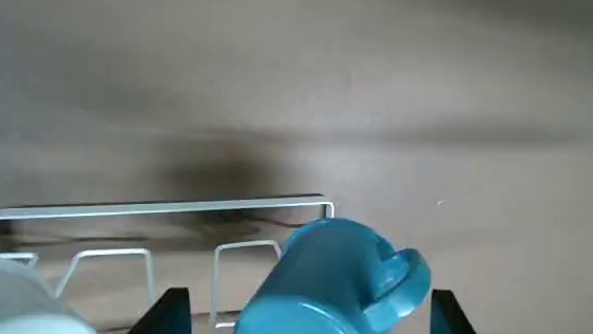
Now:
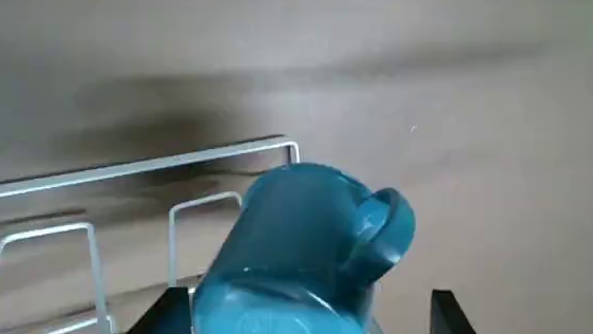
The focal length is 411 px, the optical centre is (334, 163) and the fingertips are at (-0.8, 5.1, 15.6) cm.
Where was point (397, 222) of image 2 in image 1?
[415, 278]
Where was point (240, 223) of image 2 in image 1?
[278, 266]
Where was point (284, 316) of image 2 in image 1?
out of view
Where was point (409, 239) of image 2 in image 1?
[425, 293]
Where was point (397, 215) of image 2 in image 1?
[416, 272]
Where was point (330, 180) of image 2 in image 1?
[361, 236]
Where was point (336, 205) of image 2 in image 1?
[364, 257]
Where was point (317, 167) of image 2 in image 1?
[350, 223]
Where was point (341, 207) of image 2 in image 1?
[368, 260]
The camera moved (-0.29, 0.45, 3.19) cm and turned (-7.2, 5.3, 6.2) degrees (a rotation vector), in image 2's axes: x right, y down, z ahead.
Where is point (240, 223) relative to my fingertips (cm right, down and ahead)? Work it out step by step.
Same point in image 1: (278, 266)
Lens distortion: small
Without the rotation = (278, 266) rotated by (7.2, -5.3, -6.2) degrees = (249, 221)
Shift in x = 249 - 240 = 9 px, too small to triangulate
Depth ≈ 16.1 cm
Right of the camera = (x - centre x) * depth / focal length = (240 - 334) * 16.1 / 411 = -3.7 cm
Down from the camera = (y - centre y) * depth / focal length = (223 - 163) * 16.1 / 411 = 2.4 cm
Offset = (right, down, depth) - fingertips = (-3.7, 2.4, 16.1) - (-0.8, 5.1, 15.6) = (-2.9, -2.7, 0.5) cm
Between the fingers? no
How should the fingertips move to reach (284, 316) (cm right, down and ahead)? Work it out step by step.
Same point in image 1: out of view, so can't triangulate
Depth ≈ 13.6 cm
Right of the camera = (x - centre x) * depth / focal length = (284 - 334) * 13.6 / 411 = -1.7 cm
Down from the camera = (y - centre y) * depth / focal length = (316 - 163) * 13.6 / 411 = 5.1 cm
Offset = (right, down, depth) - fingertips = (-1.7, 5.1, 13.6) - (-0.8, 5.1, 15.6) = (-0.9, 0.0, -2.0) cm
Between the fingers? yes
